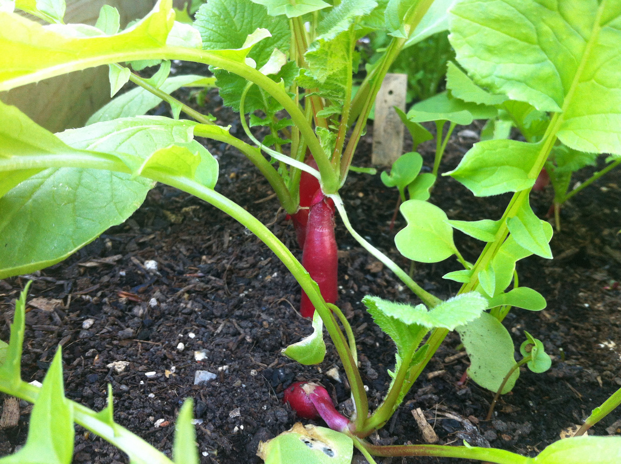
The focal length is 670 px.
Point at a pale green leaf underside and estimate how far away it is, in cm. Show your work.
Pixel: (489, 353)
Edge pixels: (477, 318), (503, 392)
Span in the image = √((503 − 477)² + (392 − 318)²) = 78 px
Actual span ≈ 3.2 cm
Depth = focal length × actual span ÷ span in the image = 670 × 3.2 ÷ 78 = 27.5 cm
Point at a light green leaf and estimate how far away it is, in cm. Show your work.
Pixel: (146, 99)
Edge pixels: (86, 122), (213, 77)
Span in the image = √((213 − 86)² + (122 − 77)²) = 135 px
Actual span ≈ 6.7 cm
Depth = focal length × actual span ÷ span in the image = 670 × 6.7 ÷ 135 = 33.3 cm
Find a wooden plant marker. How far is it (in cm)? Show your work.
Pixel: (389, 121)
Edge pixels: (384, 165), (395, 74)
Span in the image = √((395 − 384)² + (165 − 74)²) = 92 px
Actual span ≈ 5.4 cm
Depth = focal length × actual span ÷ span in the image = 670 × 5.4 ÷ 92 = 39.3 cm
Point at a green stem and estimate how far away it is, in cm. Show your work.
Pixel: (384, 258)
Edge pixels: (330, 195), (433, 307)
Span in the image = √((433 − 330)² + (307 − 195)²) = 152 px
Actual span ≈ 6.3 cm
Depth = focal length × actual span ÷ span in the image = 670 × 6.3 ÷ 152 = 27.8 cm
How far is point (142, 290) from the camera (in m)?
0.317
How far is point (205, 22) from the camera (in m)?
0.290
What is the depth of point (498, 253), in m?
0.264
